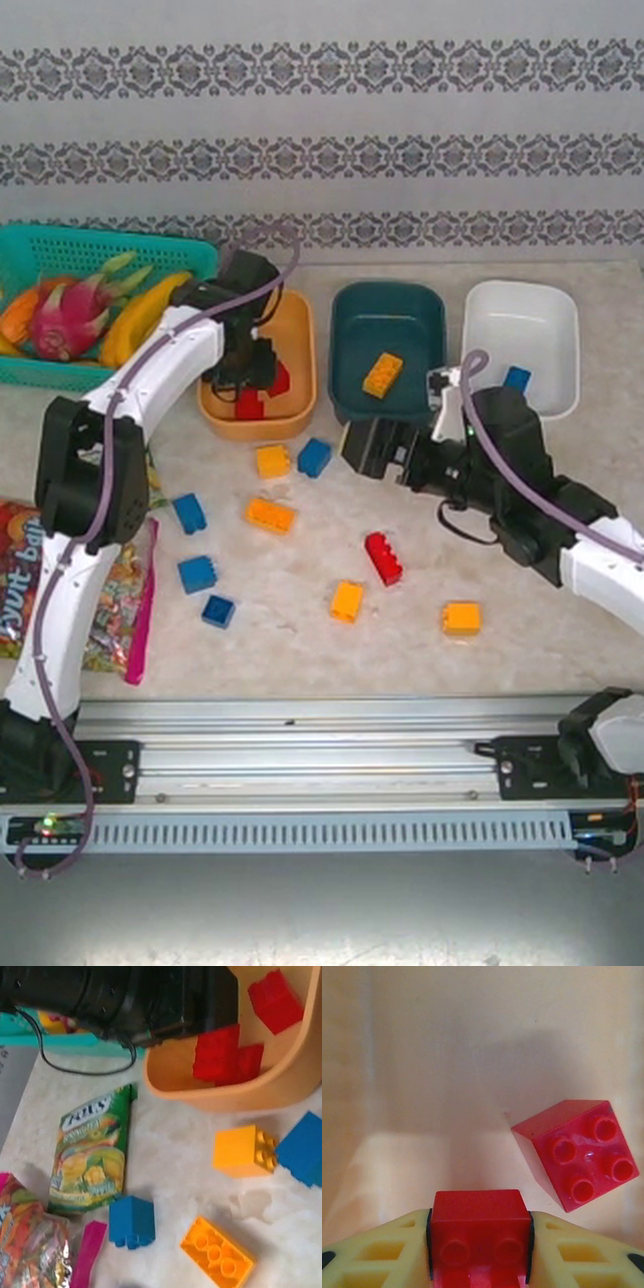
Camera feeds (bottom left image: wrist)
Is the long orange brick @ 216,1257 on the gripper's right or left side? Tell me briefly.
For the long orange brick @ 216,1257, it's right.
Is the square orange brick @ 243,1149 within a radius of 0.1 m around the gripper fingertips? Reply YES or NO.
NO
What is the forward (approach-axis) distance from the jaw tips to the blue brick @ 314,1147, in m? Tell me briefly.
0.167 m more.
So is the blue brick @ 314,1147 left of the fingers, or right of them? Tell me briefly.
Going by the photo, right.
